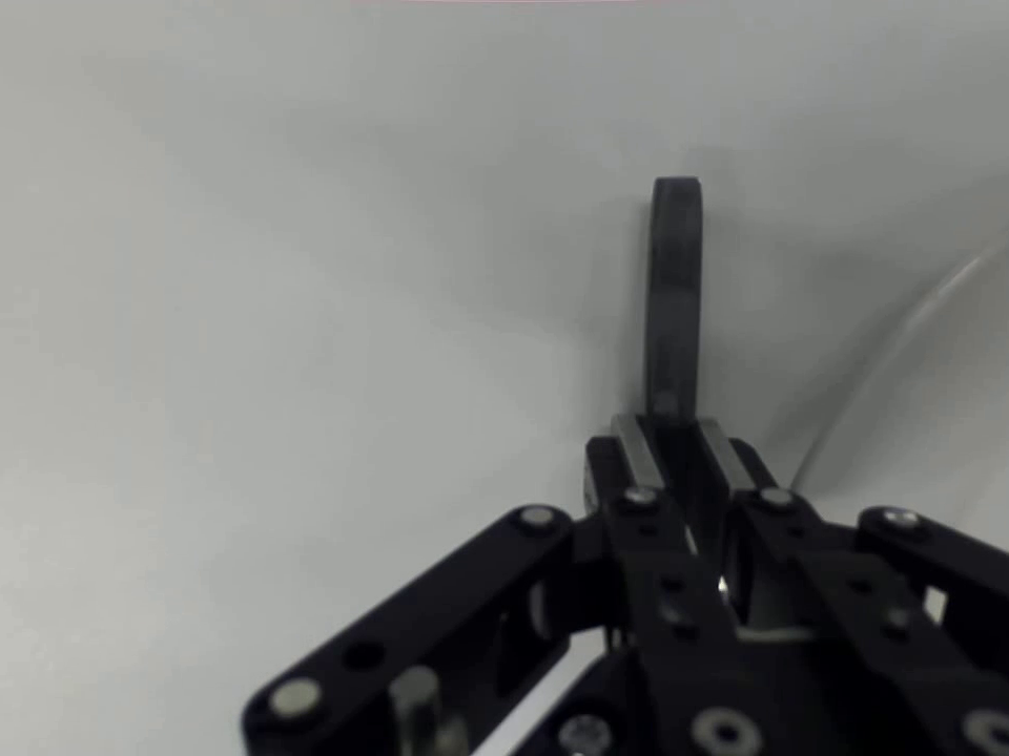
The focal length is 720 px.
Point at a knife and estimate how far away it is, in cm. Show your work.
Pixel: (674, 293)
Edges: (669, 417), (677, 177)
Size in the image = sqrt((677 - 669)^2 + (417 - 177)^2) = 240 px
Physical size: about 5.2 cm
Depth = focal length * physical size / size in the image = 720 * 5.2 / 240 = 15.6 cm
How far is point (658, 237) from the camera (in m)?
0.15
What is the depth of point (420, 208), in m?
0.16
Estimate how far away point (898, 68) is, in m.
0.15
